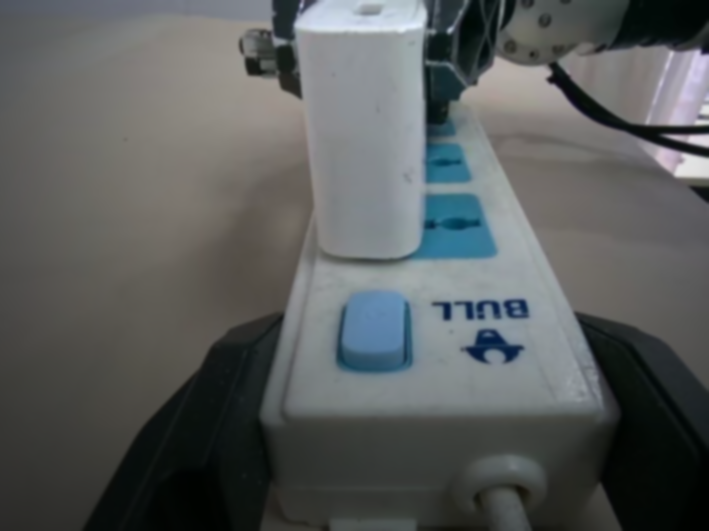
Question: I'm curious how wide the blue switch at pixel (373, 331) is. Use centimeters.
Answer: 1.2 cm

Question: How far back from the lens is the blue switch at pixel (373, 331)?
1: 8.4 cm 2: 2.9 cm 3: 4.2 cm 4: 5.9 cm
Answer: 1

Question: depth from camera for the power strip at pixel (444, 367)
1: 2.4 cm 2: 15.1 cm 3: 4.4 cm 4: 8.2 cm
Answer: 4

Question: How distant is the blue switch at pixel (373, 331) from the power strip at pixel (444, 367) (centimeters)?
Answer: 1.4 cm

